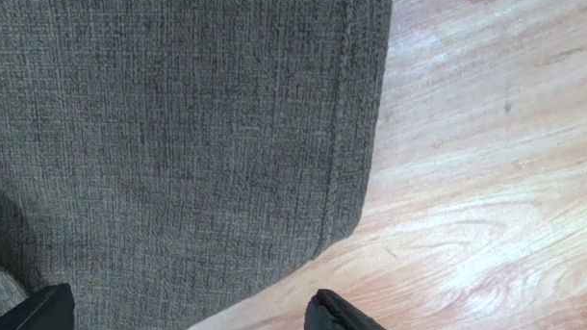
Camera-to-spot at x=493, y=290 range in inches? Roughly is fine.
Answer: 8 inches
Of the spot at x=135, y=294 and the spot at x=538, y=52, which sits deeper in the scene?
Answer: the spot at x=135, y=294
What is the depth value of the spot at x=294, y=262 in inches? Roughly is fine.
Answer: 7 inches
Quick one: depth of the spot at x=148, y=192 in inches? Roughly is fine.
Answer: 7 inches
How far away from the viewer does the spot at x=318, y=56 sit in inches? Roughly is fine.
Answer: 6 inches
